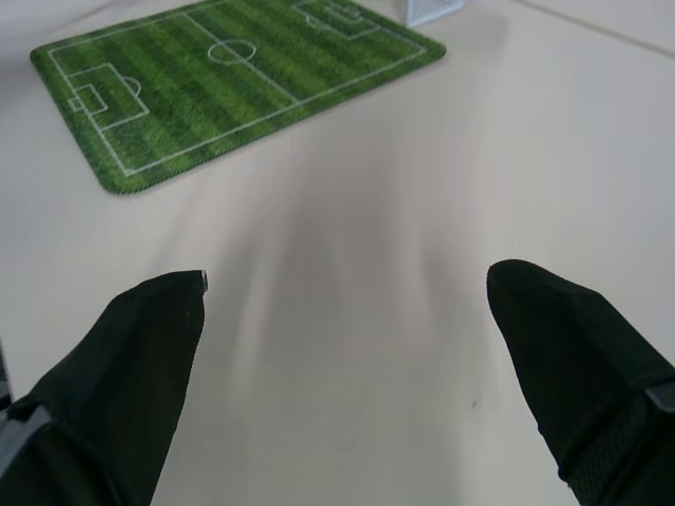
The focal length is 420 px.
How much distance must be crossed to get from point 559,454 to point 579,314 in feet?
0.087

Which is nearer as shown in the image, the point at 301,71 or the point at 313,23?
the point at 301,71

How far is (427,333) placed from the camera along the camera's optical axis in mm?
143

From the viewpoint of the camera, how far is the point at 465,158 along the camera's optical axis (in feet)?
0.673

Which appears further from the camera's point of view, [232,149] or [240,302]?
[232,149]

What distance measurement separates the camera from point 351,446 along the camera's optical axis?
12.0cm

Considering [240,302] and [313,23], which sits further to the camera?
[313,23]

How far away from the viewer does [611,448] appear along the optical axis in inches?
2.45

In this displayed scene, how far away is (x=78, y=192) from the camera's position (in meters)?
0.198

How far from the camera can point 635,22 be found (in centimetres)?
29.8

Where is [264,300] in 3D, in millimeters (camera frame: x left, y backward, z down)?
(25, -155, 18)

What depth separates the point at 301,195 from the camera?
191 millimetres

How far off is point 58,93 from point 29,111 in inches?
0.81

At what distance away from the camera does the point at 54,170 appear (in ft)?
0.689

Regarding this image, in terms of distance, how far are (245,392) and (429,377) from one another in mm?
59

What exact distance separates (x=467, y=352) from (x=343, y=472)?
0.182ft

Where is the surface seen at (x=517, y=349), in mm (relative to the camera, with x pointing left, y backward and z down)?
(-40, -91, 21)

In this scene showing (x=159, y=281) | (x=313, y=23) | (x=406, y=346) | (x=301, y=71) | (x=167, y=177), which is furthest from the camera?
(x=313, y=23)

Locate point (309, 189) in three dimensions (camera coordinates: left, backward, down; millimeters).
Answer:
(10, -194, -29)

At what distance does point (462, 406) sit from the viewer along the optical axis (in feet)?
0.416

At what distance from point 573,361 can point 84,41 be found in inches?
14.29

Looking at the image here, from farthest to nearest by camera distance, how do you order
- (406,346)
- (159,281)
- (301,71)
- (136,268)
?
(301,71), (136,268), (406,346), (159,281)

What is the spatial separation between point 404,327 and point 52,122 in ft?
0.756
